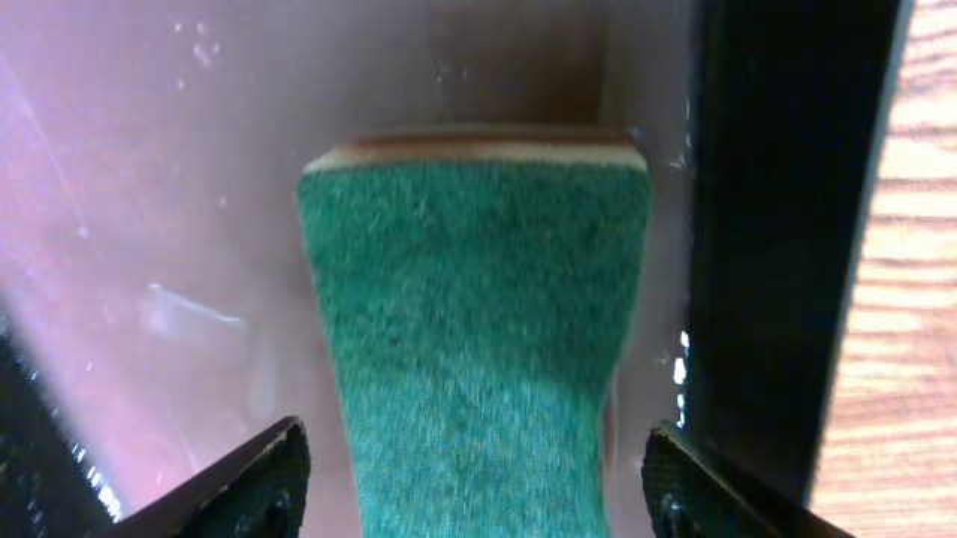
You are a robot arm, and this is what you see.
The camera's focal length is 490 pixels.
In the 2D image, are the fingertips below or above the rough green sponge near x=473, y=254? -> Below.
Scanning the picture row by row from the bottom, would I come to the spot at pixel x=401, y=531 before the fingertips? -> Yes.
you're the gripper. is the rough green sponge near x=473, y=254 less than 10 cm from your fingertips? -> Yes.
